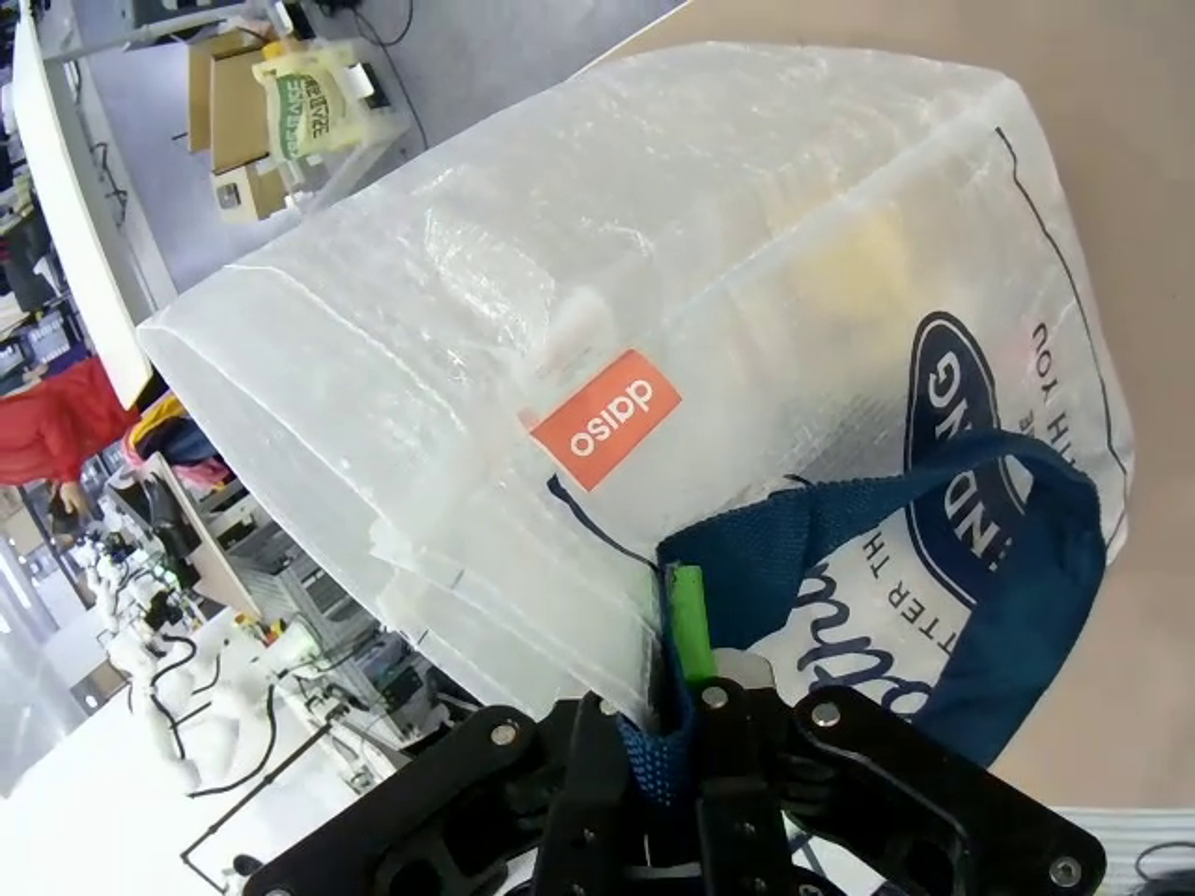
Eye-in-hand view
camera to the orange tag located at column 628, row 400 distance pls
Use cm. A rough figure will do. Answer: 12 cm
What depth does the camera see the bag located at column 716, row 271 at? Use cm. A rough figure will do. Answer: 13 cm
